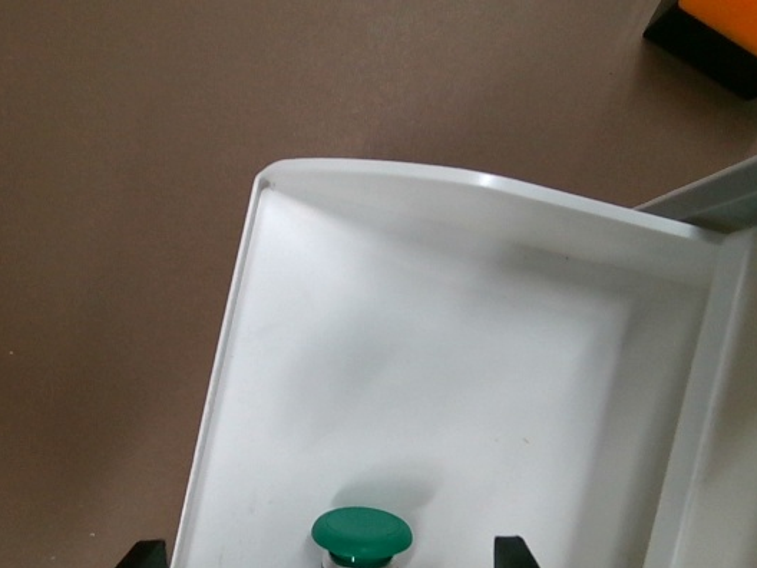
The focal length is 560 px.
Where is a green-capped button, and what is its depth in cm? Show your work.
Location: (362, 537)
Endpoints: (311, 529), (409, 545)
Size in pixels = √((409 - 311)² + (545 - 529)²) = 99 px
Actual size ≈ 3.6 cm
Depth = focal length · actual size / size in pixels = 560 · 3.6 / 99 = 20.4 cm
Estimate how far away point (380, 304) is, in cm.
22.7
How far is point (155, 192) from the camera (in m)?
0.302
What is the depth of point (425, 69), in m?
0.309
